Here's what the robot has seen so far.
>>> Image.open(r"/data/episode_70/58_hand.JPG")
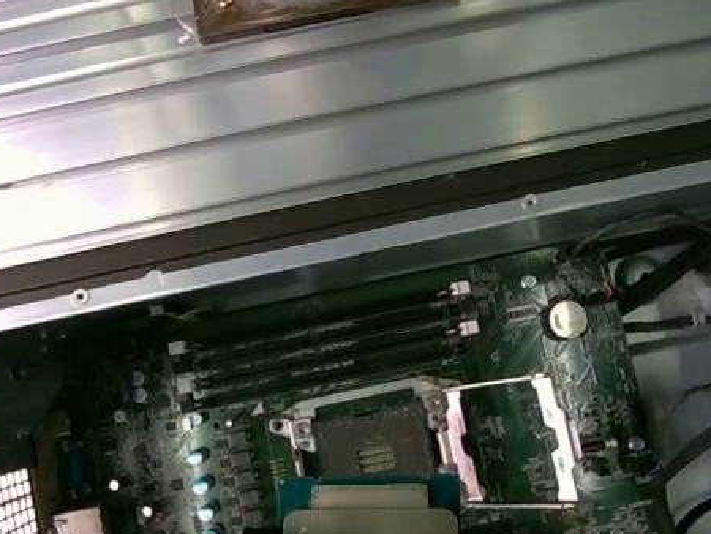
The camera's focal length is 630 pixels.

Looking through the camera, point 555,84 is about 378 millimeters away.
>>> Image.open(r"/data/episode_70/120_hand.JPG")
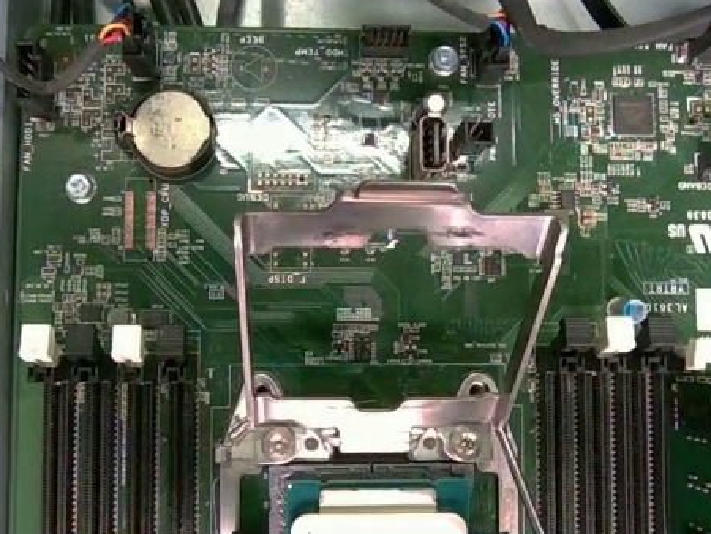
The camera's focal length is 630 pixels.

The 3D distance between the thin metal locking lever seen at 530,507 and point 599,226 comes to 76 millimeters.
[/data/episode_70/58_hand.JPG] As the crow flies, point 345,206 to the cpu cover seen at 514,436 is 193 millimeters.
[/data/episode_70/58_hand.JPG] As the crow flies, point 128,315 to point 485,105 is 235 millimeters.
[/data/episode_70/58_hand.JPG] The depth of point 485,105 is 376 millimeters.
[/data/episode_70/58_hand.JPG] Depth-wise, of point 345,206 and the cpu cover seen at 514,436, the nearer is point 345,206.
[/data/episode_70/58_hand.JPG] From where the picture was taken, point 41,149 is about 372 millimeters away.
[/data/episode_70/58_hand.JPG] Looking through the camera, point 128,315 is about 280 millimeters away.
